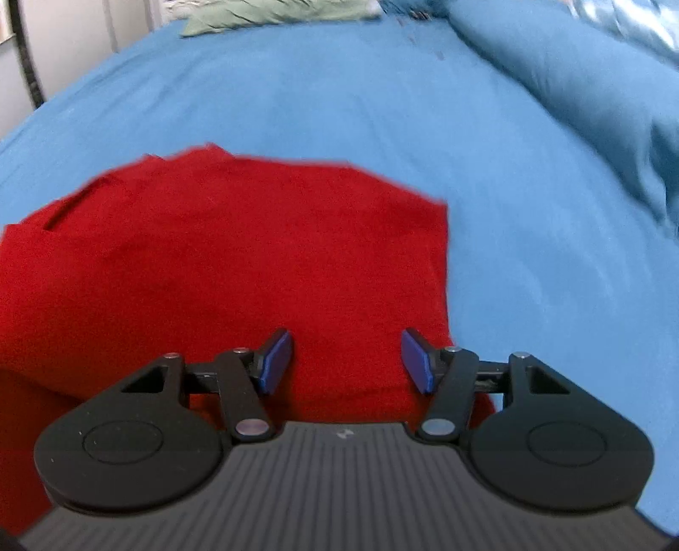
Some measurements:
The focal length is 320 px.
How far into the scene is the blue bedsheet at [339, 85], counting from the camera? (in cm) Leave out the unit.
41.9
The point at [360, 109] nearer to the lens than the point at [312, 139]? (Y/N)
N
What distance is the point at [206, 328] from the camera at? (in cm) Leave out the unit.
16.6
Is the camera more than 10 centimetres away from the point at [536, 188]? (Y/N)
Y
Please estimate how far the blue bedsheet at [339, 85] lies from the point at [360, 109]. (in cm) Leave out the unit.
10.1
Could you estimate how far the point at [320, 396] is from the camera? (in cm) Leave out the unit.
13.4
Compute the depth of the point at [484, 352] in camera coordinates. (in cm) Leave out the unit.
16.7
